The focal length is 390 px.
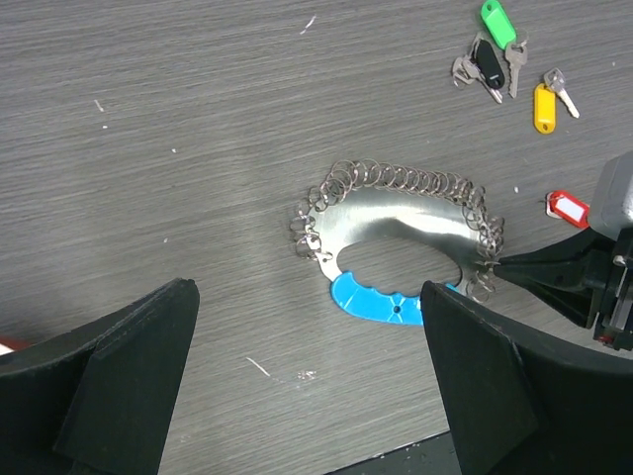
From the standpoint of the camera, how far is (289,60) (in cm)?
33.0

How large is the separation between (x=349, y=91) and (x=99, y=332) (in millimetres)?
300

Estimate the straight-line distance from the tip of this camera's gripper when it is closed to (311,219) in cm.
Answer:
17.8

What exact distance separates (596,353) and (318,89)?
301mm

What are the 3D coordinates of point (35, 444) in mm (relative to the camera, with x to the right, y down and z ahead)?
(-47, 34, 65)

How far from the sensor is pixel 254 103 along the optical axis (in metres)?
0.323

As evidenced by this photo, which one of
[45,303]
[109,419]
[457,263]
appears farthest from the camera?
[457,263]

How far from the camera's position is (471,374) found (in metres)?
0.103

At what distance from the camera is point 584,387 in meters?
0.060

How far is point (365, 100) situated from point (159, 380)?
0.959 feet

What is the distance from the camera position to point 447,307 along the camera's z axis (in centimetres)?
12.2

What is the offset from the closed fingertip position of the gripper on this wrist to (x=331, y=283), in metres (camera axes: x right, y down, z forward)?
(0.015, 0.018, 0.173)

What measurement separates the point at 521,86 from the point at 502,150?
0.220 ft

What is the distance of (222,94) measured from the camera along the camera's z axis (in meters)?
0.319

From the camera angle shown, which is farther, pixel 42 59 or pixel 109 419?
pixel 42 59

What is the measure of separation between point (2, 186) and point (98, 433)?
29.3cm

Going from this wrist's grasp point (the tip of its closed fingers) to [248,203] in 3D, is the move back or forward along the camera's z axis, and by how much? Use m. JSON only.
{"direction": "forward", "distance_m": 0.168}

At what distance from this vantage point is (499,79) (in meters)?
0.358

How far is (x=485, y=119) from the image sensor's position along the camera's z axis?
356 mm

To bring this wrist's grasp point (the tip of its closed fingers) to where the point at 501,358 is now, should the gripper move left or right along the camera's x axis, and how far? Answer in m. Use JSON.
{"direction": "right", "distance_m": 0.045}

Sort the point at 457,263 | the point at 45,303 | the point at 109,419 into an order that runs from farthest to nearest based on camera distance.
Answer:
the point at 457,263 → the point at 45,303 → the point at 109,419

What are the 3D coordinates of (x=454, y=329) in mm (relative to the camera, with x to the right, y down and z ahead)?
(41, 27, 115)

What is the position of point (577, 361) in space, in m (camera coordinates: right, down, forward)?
(0.048, 0.023, 0.071)

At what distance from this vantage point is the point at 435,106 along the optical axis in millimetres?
349

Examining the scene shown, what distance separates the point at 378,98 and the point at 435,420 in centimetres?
28.3

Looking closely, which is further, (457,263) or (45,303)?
(457,263)

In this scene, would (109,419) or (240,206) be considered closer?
(109,419)
